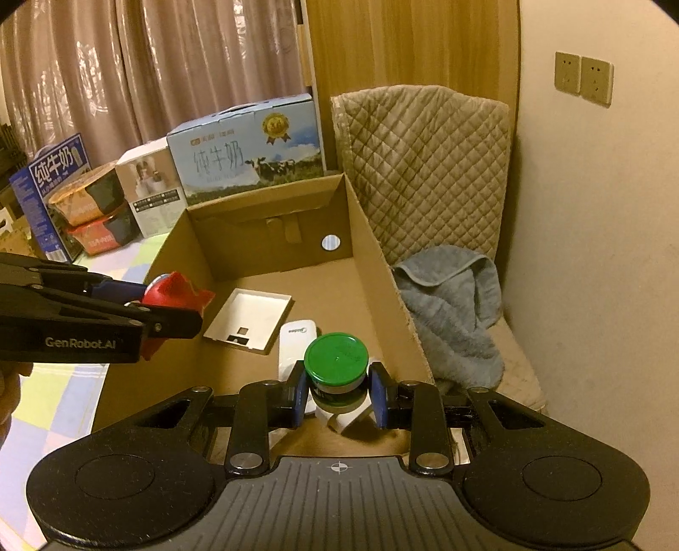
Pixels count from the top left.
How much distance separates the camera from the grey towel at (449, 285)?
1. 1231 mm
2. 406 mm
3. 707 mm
3
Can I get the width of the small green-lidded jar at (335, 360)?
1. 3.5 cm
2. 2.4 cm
2
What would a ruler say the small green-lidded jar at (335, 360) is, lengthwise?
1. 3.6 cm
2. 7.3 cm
1
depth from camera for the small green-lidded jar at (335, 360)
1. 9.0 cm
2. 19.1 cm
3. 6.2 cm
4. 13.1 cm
4
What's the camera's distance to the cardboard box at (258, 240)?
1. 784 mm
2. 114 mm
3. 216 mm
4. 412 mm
4
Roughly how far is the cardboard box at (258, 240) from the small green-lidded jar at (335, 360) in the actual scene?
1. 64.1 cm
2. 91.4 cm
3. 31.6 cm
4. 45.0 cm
3
